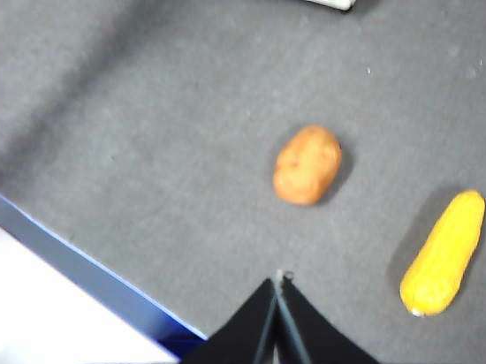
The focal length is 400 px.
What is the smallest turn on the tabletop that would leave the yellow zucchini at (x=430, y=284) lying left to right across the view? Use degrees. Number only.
52
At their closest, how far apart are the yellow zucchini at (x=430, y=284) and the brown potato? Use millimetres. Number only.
108
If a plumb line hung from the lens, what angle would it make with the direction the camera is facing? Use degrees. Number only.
30
